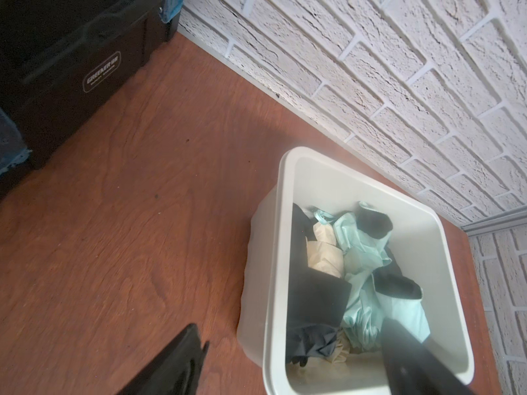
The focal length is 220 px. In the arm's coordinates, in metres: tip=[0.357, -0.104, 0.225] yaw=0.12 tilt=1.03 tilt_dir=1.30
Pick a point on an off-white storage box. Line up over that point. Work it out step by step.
Off-white storage box: pixel (315, 181)
Where the gripper would land: (196, 320)
Error right in the image: about 0.093 m
Error up in the image: about 0.145 m
Image right, in the arm's axes = (cos(yaw), sin(yaw)) = (cos(0.12), sin(0.12)) = (0.993, 0.120)
Image up, in the arm's axes = (-sin(yaw), cos(yaw)) = (-0.120, 0.993)
Move = error right * image right + error up * image up = 0.093 * (0.993, 0.120) + 0.145 * (-0.120, 0.993) = (0.075, 0.155) m
New position = tip + move = (0.357, -0.104) + (0.075, 0.155) = (0.432, 0.051) m
Distance to move = sqrt(0.075^2 + 0.155^2) = 0.172 m
Lined up before the move (within 0.02 m)? 0.172 >= 0.02, so no
